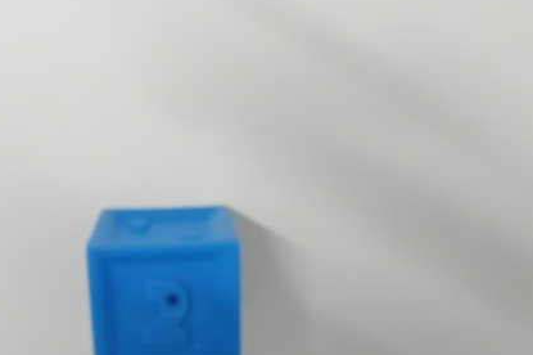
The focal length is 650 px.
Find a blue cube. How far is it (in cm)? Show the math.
Position in the image: (165, 264)
Edge pixels: (90, 296), (239, 291)
Size in the image = √((239 − 90)² + (296 − 291)²) = 149 px
True size ≈ 5.2 cm
Depth = focal length × true size / size in the image = 650 × 5.2 / 149 = 22.7 cm
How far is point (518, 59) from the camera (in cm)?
25.7
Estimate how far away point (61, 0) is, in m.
0.251
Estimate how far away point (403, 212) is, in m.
0.273
